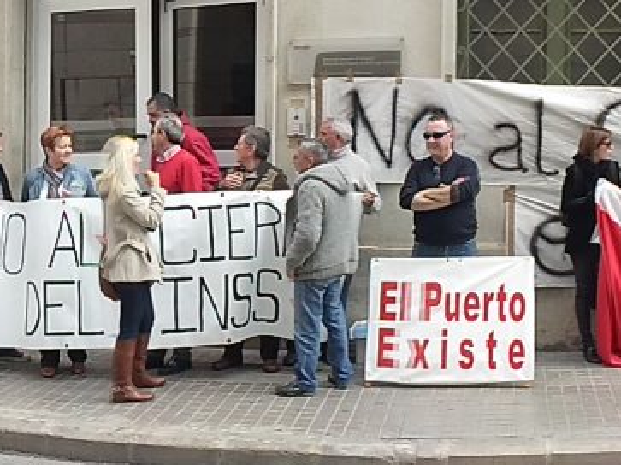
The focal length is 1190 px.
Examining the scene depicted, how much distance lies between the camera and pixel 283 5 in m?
9.51

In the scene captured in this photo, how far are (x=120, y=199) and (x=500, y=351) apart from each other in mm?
2560

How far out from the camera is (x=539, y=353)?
28.9ft

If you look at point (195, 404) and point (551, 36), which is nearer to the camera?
point (195, 404)

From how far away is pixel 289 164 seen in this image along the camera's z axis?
9.45 metres

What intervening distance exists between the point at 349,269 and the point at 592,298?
2.07 metres

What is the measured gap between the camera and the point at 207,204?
817cm

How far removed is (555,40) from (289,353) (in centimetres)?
316

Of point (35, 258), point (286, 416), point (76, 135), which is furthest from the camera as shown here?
point (76, 135)

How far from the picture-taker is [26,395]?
25.4ft

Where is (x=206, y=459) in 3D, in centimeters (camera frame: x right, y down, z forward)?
(-55, 120, 636)

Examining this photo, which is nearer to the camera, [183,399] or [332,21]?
[183,399]

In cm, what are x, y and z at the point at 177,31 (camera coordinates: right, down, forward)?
(-117, -177, 1063)

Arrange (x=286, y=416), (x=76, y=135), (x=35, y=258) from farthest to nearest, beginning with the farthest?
(x=76, y=135) → (x=35, y=258) → (x=286, y=416)

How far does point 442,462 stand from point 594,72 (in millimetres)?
4244

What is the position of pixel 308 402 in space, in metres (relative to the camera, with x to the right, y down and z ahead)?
(-0.01, 1.04, 7.29)

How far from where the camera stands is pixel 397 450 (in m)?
6.12

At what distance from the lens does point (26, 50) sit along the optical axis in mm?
10956

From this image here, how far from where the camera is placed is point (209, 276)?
8.21 meters

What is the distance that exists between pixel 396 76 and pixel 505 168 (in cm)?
111

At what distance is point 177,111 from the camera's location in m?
8.90

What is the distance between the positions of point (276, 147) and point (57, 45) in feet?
9.05

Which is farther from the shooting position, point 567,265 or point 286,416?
point 567,265
